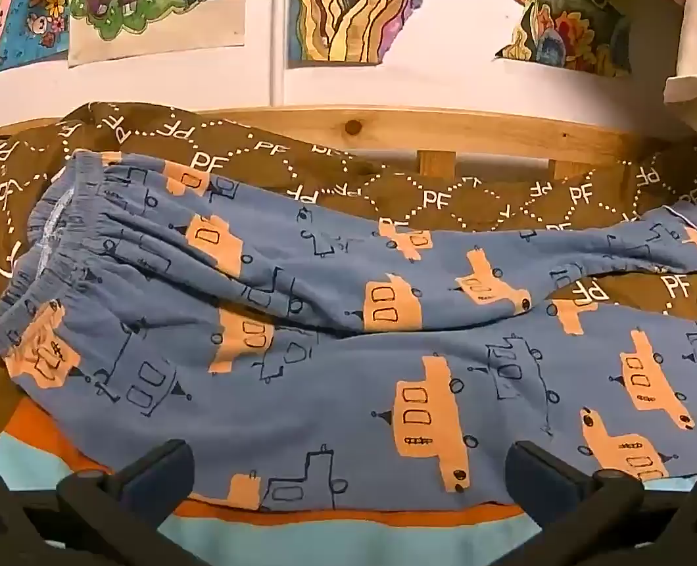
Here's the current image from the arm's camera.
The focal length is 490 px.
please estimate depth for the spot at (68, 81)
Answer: 23.7 inches
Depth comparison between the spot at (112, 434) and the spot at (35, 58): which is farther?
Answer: The spot at (35, 58)
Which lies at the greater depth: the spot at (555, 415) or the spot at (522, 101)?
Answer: The spot at (522, 101)
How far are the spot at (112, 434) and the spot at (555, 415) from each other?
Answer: 12.1 inches
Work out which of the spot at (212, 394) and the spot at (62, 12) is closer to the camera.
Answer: The spot at (212, 394)
